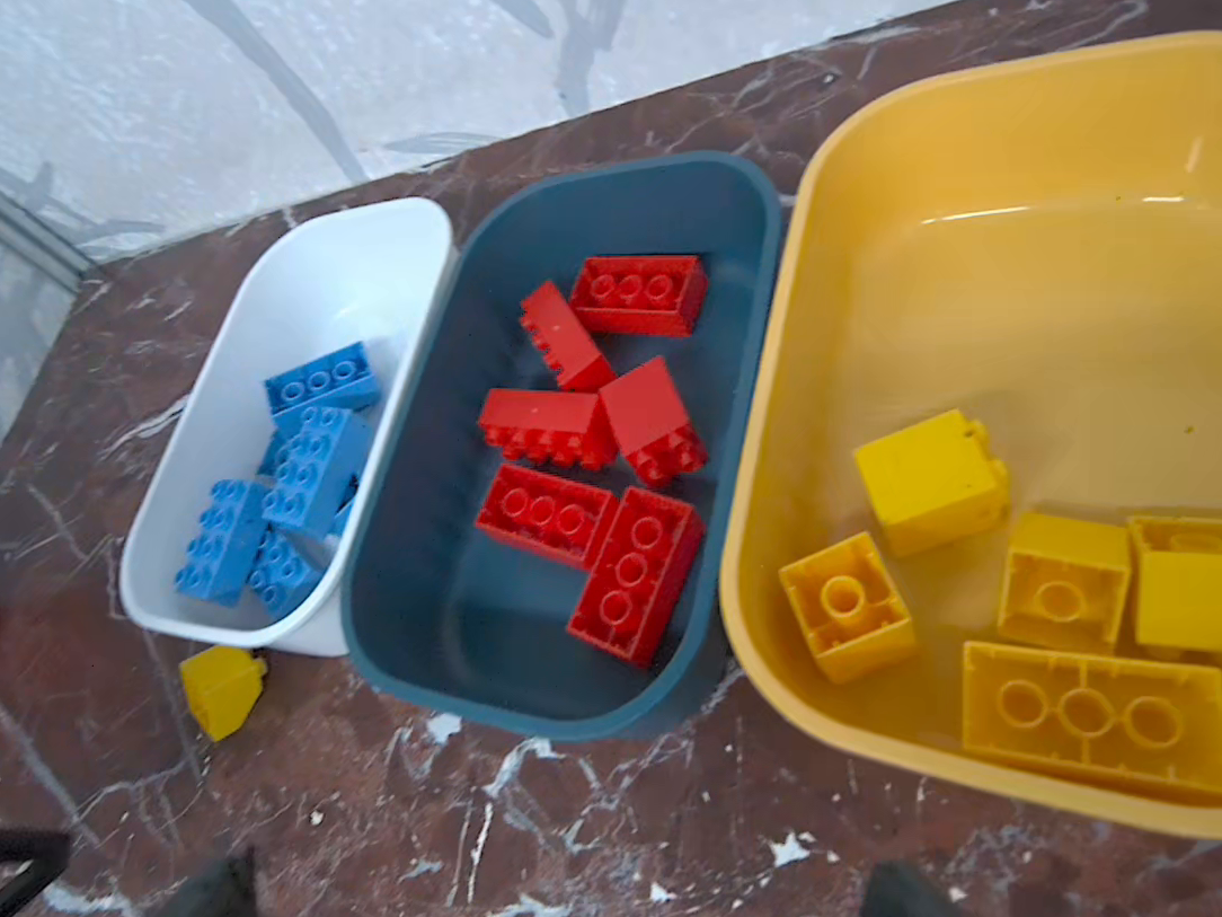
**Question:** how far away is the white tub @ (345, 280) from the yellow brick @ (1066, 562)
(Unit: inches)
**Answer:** Somewhere around 16.4 in.

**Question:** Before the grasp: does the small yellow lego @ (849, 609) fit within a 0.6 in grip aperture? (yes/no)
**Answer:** No.

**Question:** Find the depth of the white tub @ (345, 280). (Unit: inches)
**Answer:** I'd estimate 19.6 in.

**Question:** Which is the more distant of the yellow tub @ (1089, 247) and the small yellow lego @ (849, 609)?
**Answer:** The more distant is the yellow tub.

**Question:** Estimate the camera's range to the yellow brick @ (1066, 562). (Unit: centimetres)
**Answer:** About 23.9 cm.

